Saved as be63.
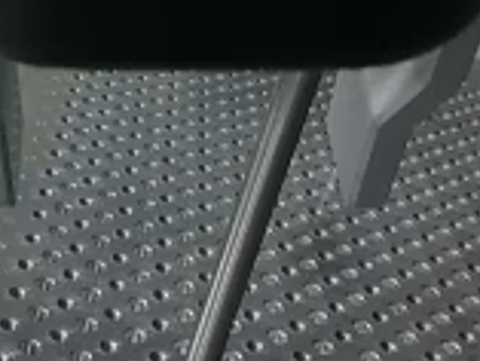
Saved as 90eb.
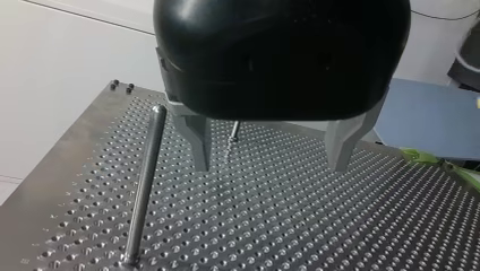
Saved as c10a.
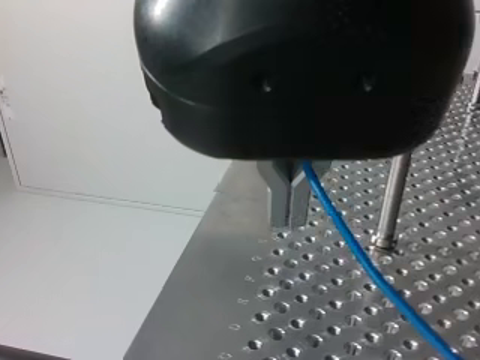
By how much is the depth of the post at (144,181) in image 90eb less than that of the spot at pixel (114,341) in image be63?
84 mm
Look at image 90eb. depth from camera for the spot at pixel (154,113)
258 mm
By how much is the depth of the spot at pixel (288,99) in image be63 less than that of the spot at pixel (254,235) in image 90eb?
130 mm
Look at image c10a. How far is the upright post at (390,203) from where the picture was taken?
295 mm
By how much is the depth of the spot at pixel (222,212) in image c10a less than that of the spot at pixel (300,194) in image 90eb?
173 mm
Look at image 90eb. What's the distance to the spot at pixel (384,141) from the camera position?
918 mm
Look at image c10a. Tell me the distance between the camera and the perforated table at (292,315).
254 mm
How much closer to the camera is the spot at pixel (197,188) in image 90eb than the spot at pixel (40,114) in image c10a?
1018 mm
